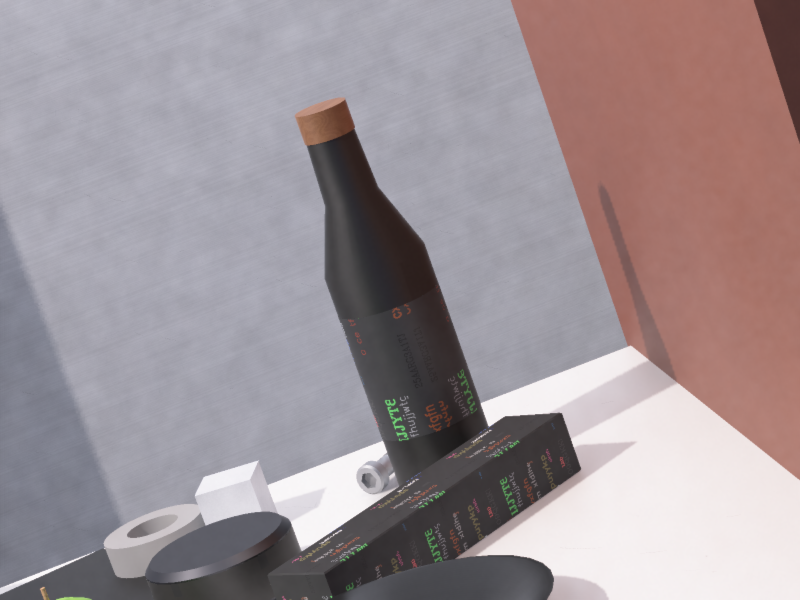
Tell me if the bottle at pixel column 388, row 303 is beyond 1 m from the camera. Write 1 for yes and 0 for no.
1
With point column 405, row 356 as zero, what's the depth of point column 165, row 230? Measure in m. Reply in plain English.
Point column 165, row 230 is farther by 2.29 m.
How far from the camera would you say the box at pixel column 437, row 509 is? Measure in m. Reply in plain English.
Approximately 1.71 m.
From the camera's point of view, how much farther is point column 185, row 284 than the can at pixel column 224, row 559? Measure in m. Reply in plain English.
Estimated 2.38 m.
Is it point column 263, row 256 or point column 465, row 425 that's closer to the camera? Reply in plain English.
It looks like point column 465, row 425 is nearer.
